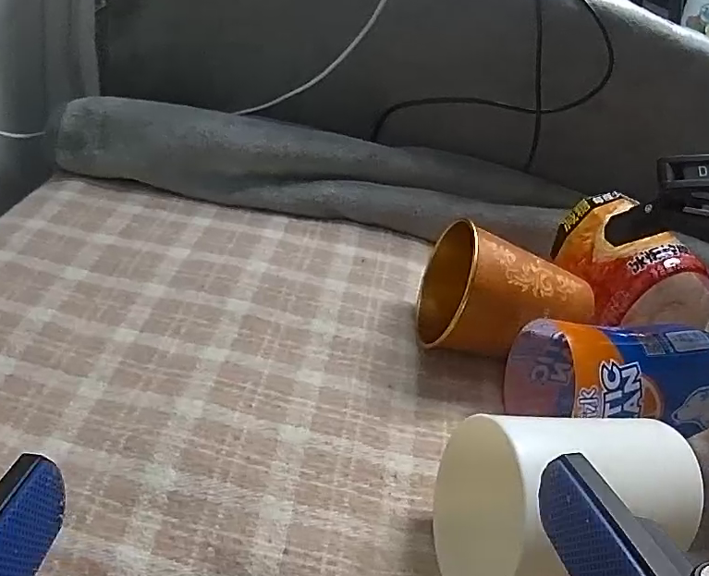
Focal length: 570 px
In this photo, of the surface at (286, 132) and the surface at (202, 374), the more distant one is the surface at (286, 132).
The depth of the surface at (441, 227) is 38.0 cm.
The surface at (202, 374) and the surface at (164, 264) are 8.8 cm apart.
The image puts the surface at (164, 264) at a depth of 31.4 cm.
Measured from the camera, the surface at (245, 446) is 23.0 cm away.
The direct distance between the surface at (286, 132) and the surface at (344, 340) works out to 15.8 cm.
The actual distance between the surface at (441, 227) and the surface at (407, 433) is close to 16.7 cm.
